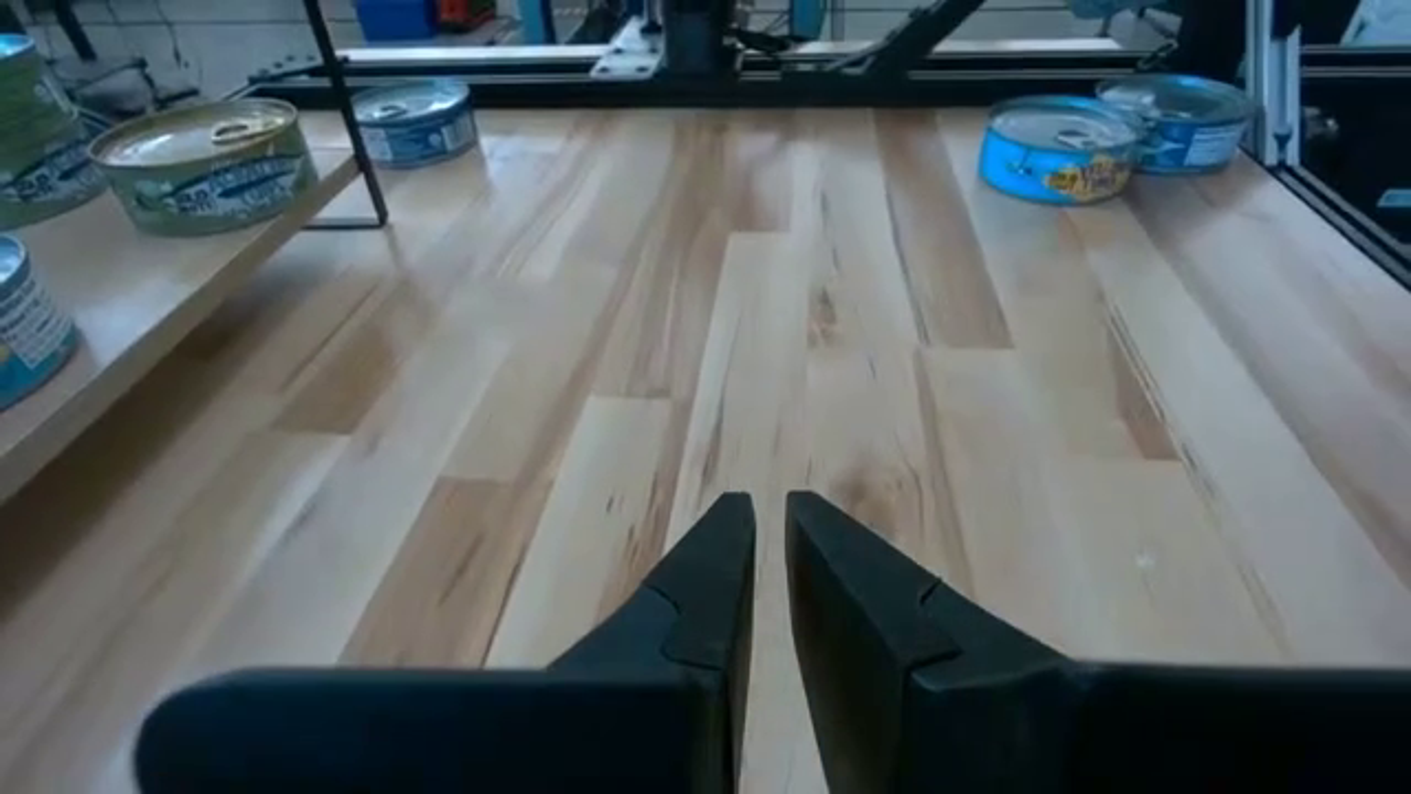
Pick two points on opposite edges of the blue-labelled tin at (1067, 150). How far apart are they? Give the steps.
Actual size ≈ 8.0 cm
Opposite edges: (983, 140), (1132, 158)
Size in pixels = sqrt((1132 - 983)^2 + (158 - 140)^2) = 150 px
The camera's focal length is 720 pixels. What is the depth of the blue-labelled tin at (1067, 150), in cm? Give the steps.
Distance from the camera = focal length * actual size / size in pixels = 720 * 8.0 / 150 = 38.4 cm
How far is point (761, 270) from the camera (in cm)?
36.3
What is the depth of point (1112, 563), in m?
0.219
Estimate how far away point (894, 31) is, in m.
0.521
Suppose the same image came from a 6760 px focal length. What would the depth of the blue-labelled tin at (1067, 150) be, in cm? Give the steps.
Distance from the camera = focal length * actual size / size in pixels = 6760 * 8.0 / 150 = 360.5 cm
